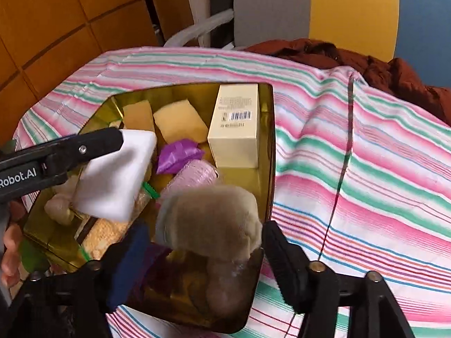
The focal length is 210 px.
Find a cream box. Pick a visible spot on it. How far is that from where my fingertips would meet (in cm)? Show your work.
Where the fingertips would meet: pixel (205, 225), depth ≈ 12.9 cm
Cream box: pixel (234, 132), depth ≈ 20.6 cm
Ahead = object depth − fingertip depth = 20.6 − 12.9 = 7.7 cm
Right of the fingertips ≈ 2.9 cm
Down from the fingertips ≈ -7.0 cm
Total distance = √(ahead² + right² + down²) = √(7.7² + 2.9² + (-7.0)²) = 10.8 cm
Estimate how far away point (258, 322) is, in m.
0.138
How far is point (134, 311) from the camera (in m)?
0.162
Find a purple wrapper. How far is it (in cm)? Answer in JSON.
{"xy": [176, 155], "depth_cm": 22.3}
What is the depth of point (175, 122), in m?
0.262
